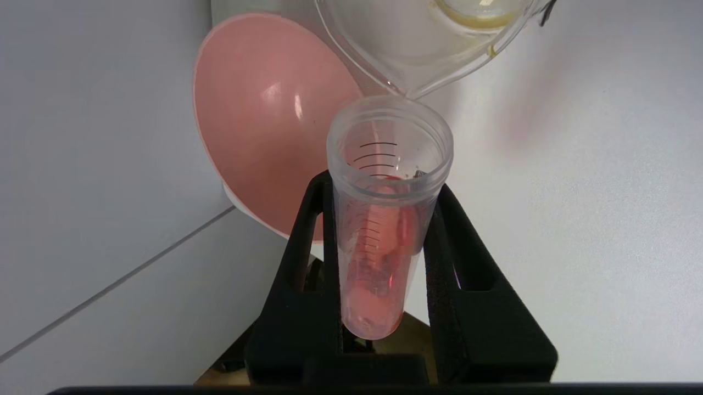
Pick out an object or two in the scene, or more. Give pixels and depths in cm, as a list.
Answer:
- tube (385, 219): 10.0 cm

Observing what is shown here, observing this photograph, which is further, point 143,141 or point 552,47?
point 143,141

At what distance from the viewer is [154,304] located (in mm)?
407

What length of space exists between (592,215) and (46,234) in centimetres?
38.2

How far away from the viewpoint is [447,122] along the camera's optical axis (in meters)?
0.24

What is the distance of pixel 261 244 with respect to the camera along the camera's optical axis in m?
0.58

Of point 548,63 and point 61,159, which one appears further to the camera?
point 61,159

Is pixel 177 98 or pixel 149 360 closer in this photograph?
pixel 177 98

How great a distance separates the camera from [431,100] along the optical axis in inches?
9.37

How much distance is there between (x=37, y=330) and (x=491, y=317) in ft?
1.22

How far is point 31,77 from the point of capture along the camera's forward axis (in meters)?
0.21

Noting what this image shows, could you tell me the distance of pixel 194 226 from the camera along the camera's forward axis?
402 millimetres

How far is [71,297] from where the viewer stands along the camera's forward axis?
1.002 feet

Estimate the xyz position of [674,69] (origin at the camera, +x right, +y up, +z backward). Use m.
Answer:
(0.155, 0.059, -0.167)

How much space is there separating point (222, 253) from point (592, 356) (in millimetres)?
420

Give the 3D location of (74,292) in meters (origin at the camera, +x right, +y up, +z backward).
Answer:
(-0.238, -0.085, -0.305)

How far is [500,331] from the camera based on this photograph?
0.07 metres

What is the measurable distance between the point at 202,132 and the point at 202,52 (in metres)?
0.06
